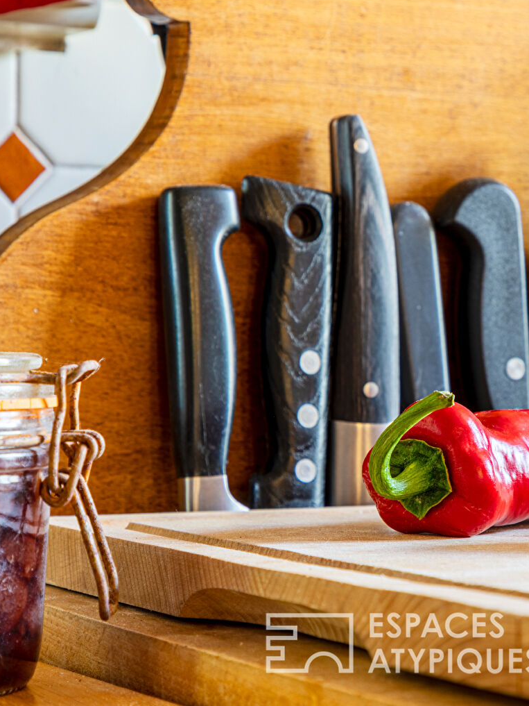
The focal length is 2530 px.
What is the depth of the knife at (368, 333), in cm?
96.7
